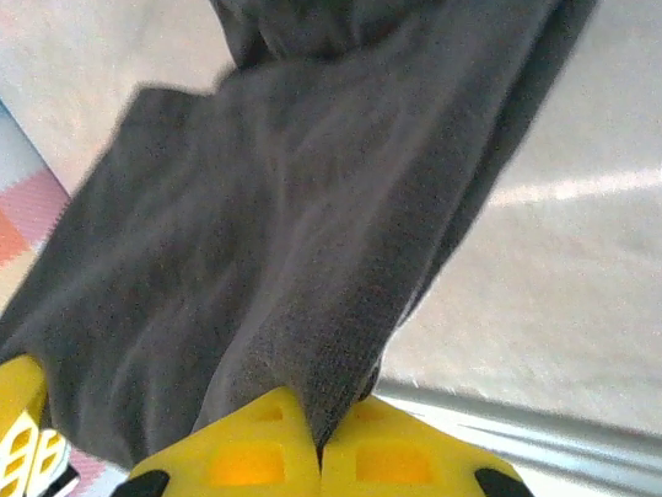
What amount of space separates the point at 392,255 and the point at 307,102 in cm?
15.3

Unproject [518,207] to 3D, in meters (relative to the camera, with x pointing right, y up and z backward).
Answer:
(0.102, 0.023, -0.267)

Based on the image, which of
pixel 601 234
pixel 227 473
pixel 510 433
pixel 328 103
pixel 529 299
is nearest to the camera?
pixel 227 473

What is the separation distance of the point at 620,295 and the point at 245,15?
0.837 feet

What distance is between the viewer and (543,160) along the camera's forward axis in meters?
0.242

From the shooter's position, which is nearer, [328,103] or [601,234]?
[328,103]

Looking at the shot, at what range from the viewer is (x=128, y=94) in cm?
42.7

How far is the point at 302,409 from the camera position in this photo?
0.081m

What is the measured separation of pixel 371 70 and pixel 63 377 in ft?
0.616

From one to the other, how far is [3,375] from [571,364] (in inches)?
12.33

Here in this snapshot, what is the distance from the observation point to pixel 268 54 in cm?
26.9

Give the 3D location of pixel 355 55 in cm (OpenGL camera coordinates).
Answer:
(1.2, 9.2, -22.9)

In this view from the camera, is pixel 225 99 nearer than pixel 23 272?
Yes

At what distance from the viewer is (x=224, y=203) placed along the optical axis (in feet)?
0.719

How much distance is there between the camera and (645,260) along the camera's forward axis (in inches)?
9.59

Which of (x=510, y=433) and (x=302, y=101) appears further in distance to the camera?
(x=510, y=433)

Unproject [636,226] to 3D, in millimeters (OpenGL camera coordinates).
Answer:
(147, 10, -236)

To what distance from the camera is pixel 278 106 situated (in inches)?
9.31

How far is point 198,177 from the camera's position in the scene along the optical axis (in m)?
0.239

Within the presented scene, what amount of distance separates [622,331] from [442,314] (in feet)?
0.377

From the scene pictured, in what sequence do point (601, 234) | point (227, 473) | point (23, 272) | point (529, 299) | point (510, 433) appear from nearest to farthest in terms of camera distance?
point (227, 473) < point (601, 234) < point (529, 299) < point (510, 433) < point (23, 272)

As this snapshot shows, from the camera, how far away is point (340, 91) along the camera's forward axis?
22.1 cm

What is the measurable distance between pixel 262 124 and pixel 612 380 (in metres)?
0.259
